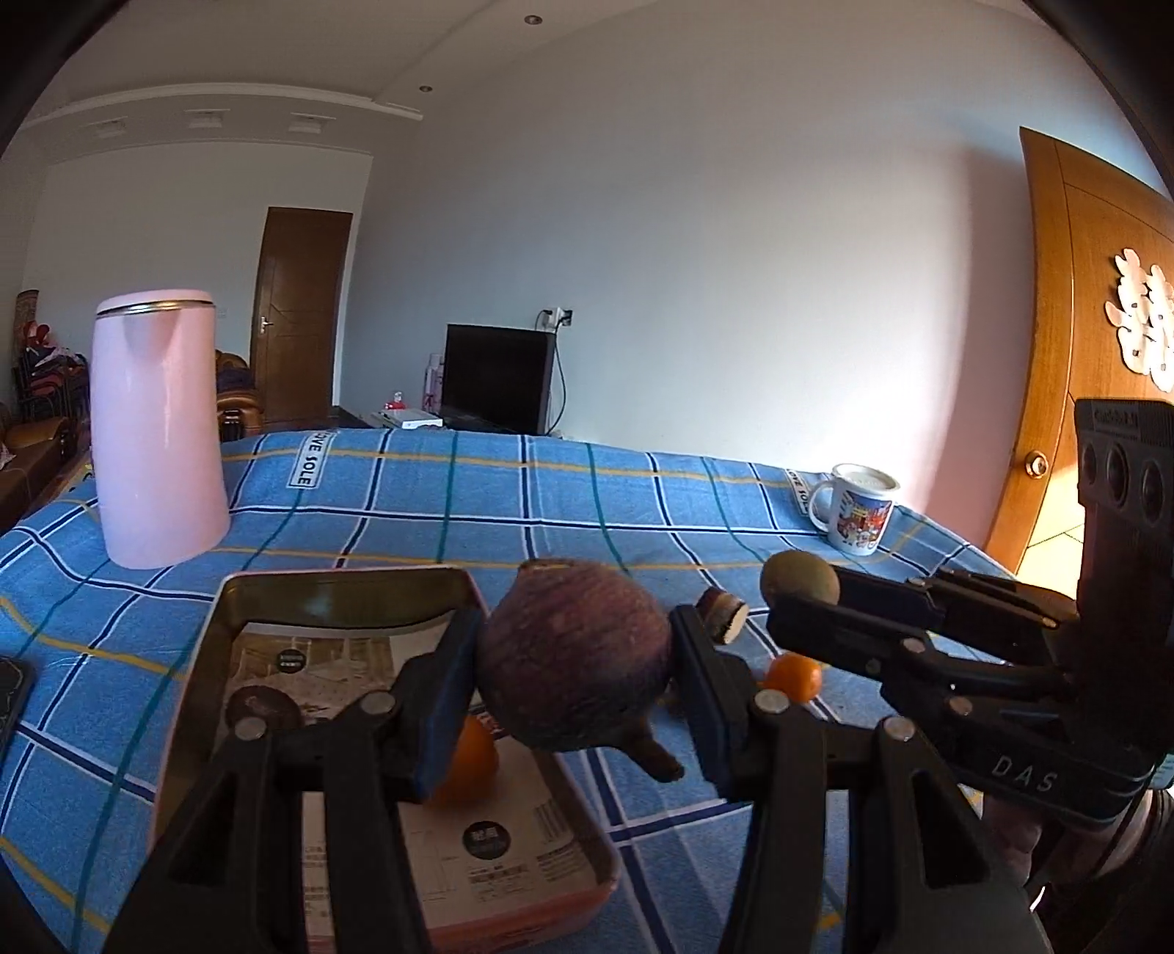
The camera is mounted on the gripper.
<question>To stop the dark fruit @ (x=572, y=654) from being pushed sideways into the printed mug, which side of the dark fruit @ (x=572, y=654) should a stopper go on, right or left, as the camera sees it?</question>
<answer>right</answer>
<question>Measuring each object's horizontal distance from the right edge of the image, which is closer, the dark fruit @ (x=572, y=654) or the printed mug?</question>
<answer>the printed mug</answer>
<question>In a camera frame with z pointing forward, is the z-offset from the printed mug to the dark fruit @ (x=572, y=654) negative or positive?</question>
<answer>negative</answer>
<question>Assuming identical actual sizes, which would cover fewer pixels: the printed mug or the dark fruit @ (x=572, y=654)?</question>
<answer>the printed mug</answer>
